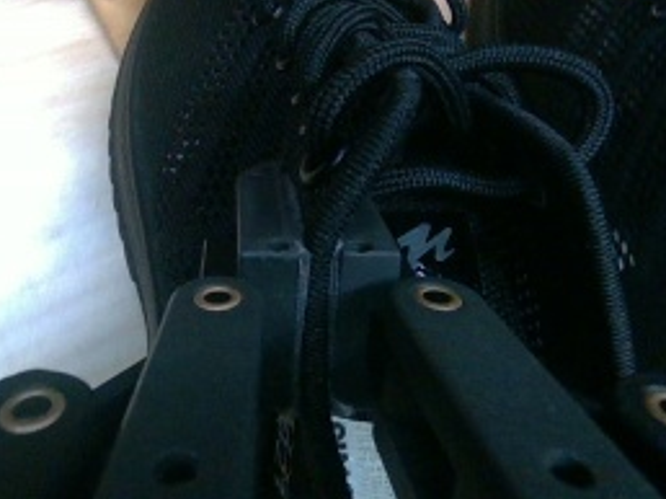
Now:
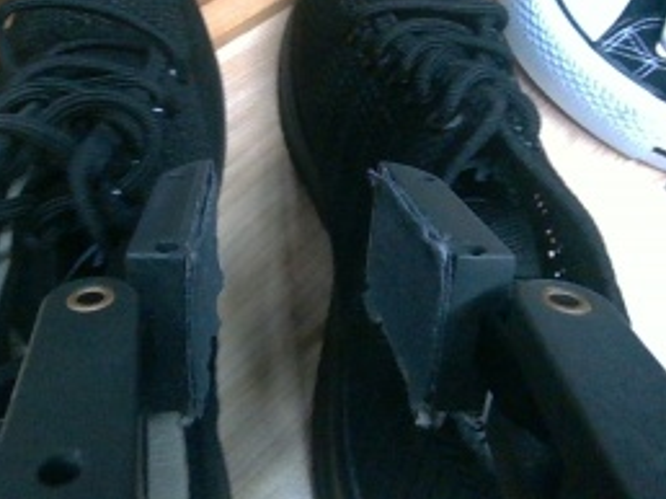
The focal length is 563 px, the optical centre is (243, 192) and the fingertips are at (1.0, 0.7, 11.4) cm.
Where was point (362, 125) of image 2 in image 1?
[649, 74]
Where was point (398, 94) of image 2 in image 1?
out of view
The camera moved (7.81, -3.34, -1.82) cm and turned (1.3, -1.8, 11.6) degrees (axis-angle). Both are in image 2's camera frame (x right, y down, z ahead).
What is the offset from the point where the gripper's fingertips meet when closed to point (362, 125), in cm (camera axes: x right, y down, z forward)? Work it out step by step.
Same point in image 1: (649, 74)
Lens distortion: small
With the camera's turn undone = (649, 74) rotated by (-1.3, 1.8, -11.6) degrees = (642, 3)
Shift in x = 642 - 362 = 280 px
Pixels from centre = 642 - 243 = 399 px
Depth = (focal length * move right - pixels from centre * move ahead) / shift = (563 * 7.81 - 399 * (-1.82)) / 280 = (4397.03 - (-726.18)) / 280 = 5123.21 / 280 = 18.3 cm
Right of the camera = (x - centre x) * depth / focal length = (362 - 243) * 18.3 / 563 = 3.9 cm
Down from the camera = (y - centre y) * depth / focal length = (125 - 192) * 18.3 / 563 = -2.2 cm
From the fingertips = (right, down, depth) - fingertips = (3.9, -2.2, 18.3) - (1.0, 0.7, 11.4) = (2.9, -2.9, 6.9) cm
Would the fingertips close on that exact spot? no
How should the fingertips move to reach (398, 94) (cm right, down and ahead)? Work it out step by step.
Same point in image 1: out of view, so can't triangulate
Depth ≈ 16.6 cm
Right of the camera = (x - centre x) * depth / focal length = (398 - 243) * 16.6 / 563 = 4.6 cm
Down from the camera = (y - centre y) * depth / focal length = (94 - 192) * 16.6 / 563 = -2.9 cm
From the fingertips = (right, down, depth) - fingertips = (4.6, -2.9, 16.6) - (1.0, 0.7, 11.4) = (3.6, -3.6, 5.2) cm
Would the fingertips close on that exact spot? no
